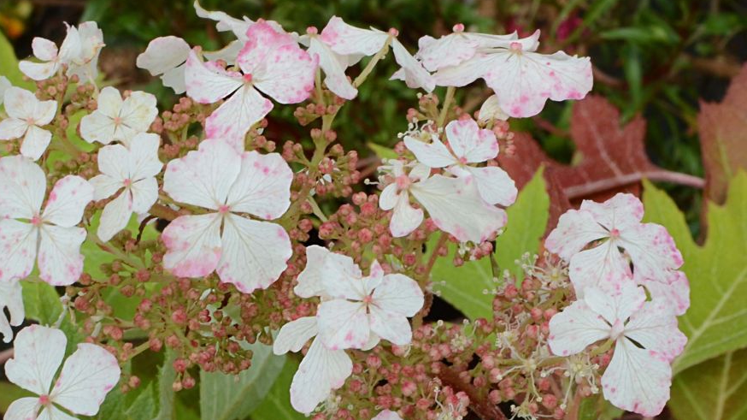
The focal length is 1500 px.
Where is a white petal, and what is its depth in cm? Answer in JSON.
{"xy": [458, 208], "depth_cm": 30.0}
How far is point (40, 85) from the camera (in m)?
0.338
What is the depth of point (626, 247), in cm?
31.6
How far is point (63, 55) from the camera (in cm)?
33.9
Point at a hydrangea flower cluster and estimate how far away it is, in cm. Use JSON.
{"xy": [302, 279], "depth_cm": 29.8}
